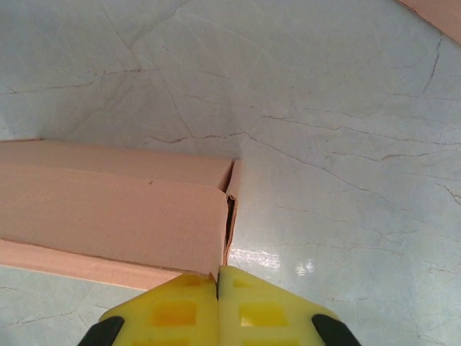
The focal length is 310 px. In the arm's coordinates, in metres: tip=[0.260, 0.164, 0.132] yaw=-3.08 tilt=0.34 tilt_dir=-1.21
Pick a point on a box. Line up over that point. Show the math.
Box: at (126, 217)
Going straight down, the gripper lands at: (234, 195)
Error right in the picture ≈ -0.027 m
Error up in the picture ≈ 0.022 m, ignoring height (the point only appears below the landing spot because of the viewpoint)
Picture right, in the arm's axes = (cos(yaw), sin(yaw)) = (cos(-3.08), sin(-3.08)) = (-0.998, -0.062)
Picture up, in the arm's axes = (-sin(yaw), cos(yaw)) = (0.062, -0.998)
Move = error right * picture right + error up * picture up = -0.027 * (-0.998, -0.062) + 0.022 * (0.062, -0.998) = (0.028, -0.020) m
Goal = tip + move = (0.260, 0.164) + (0.028, -0.020) = (0.288, 0.144) m
Distance to move = sqrt(0.028^2 + (-0.020)^2) = 0.034 m
Already lined up (within 0.02 m)? 0.034 >= 0.02, so no
